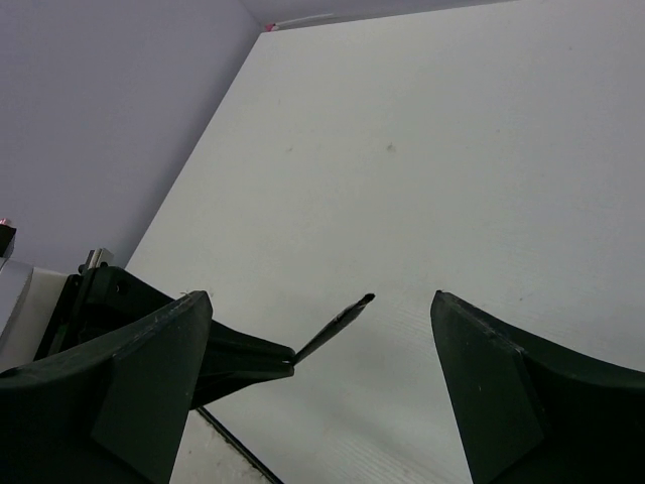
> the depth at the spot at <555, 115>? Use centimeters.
It's about 44.9 cm away.
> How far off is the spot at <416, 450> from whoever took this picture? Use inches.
Depth: 15.1 in.
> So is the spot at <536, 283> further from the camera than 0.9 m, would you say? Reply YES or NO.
NO
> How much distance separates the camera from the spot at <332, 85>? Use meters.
The spot at <332, 85> sits about 0.690 m away.
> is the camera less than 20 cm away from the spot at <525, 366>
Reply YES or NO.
YES
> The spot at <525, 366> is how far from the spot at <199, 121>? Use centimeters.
90.6 cm
